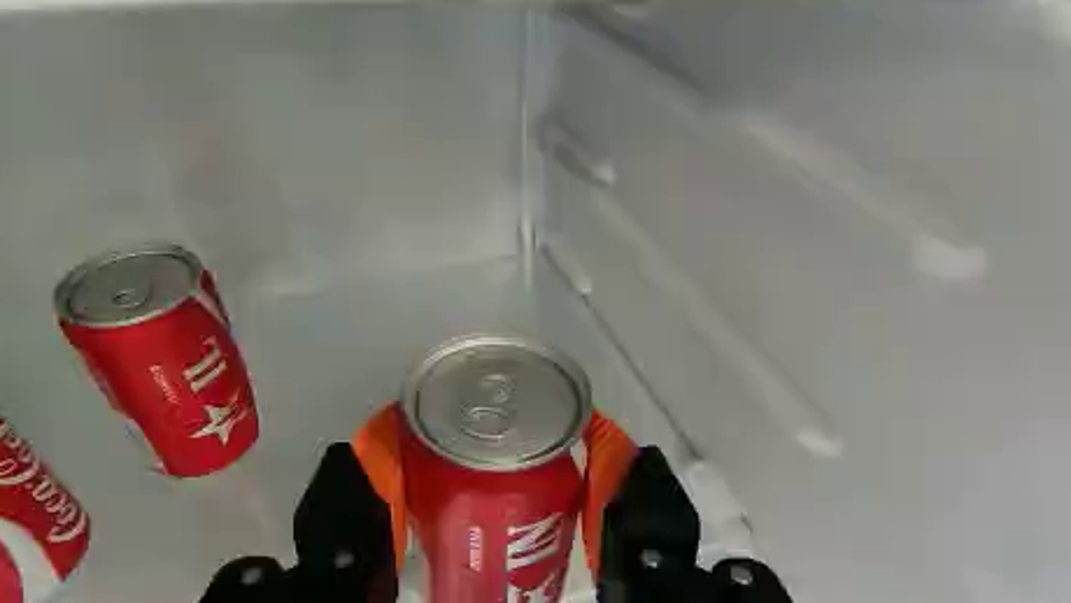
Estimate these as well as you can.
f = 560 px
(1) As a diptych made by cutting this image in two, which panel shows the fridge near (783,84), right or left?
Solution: Right
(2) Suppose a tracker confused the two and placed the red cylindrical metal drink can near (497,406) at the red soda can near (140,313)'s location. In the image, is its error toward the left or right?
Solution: Left
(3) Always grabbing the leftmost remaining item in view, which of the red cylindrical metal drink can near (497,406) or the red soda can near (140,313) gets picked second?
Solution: The red cylindrical metal drink can
